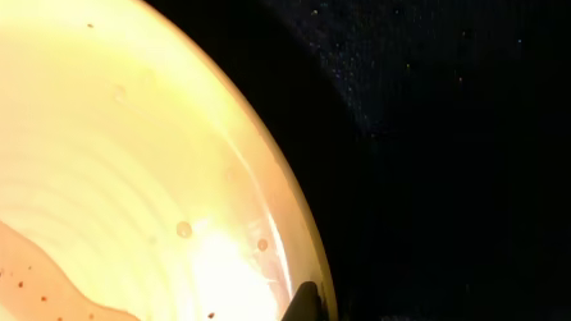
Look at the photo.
how far away is the surface at 489,55 from the camera in this shot
8.5 cm
What's the straight distance from the surface at 160,128 over to the surface at 0,182?
5.4 cm
Distance between the surface at 88,279 and the surface at 489,55 please
11.9 cm
How far off is the surface at 33,113 from whoever took this picture?
12.0 cm
